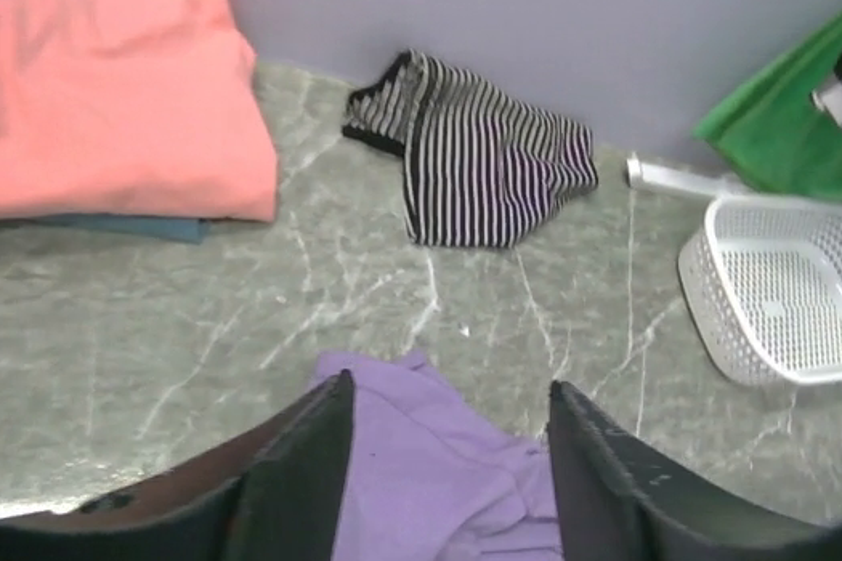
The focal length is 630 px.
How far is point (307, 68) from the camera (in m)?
0.666
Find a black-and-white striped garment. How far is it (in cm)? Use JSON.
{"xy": [494, 164], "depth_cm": 68.9}
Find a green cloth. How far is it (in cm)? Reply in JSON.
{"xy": [783, 145], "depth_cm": 73.6}
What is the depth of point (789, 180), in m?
0.785
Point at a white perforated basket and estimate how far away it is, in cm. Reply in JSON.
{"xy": [801, 295], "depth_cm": 86.2}
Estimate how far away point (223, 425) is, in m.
0.491
